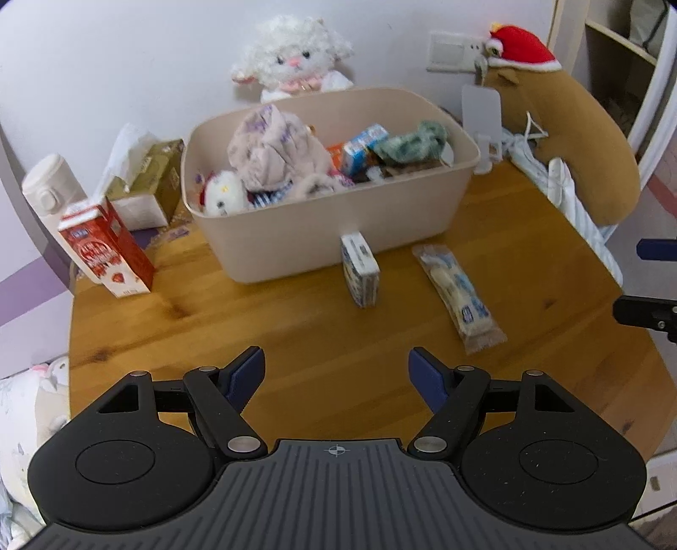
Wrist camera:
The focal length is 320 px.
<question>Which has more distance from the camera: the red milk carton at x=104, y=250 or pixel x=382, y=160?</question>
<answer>Pixel x=382, y=160</answer>
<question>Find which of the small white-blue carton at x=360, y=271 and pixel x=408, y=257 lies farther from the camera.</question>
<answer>Pixel x=408, y=257</answer>
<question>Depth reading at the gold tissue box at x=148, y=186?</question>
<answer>0.355 m</answer>
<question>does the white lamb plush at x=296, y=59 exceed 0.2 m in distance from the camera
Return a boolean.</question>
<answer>True</answer>
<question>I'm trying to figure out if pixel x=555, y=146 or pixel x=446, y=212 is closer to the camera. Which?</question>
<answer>Pixel x=446, y=212</answer>
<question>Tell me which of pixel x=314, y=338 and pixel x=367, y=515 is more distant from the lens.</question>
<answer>Pixel x=314, y=338</answer>
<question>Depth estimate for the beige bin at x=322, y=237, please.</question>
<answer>0.299 m</answer>
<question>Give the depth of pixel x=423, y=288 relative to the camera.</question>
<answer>0.342 m</answer>
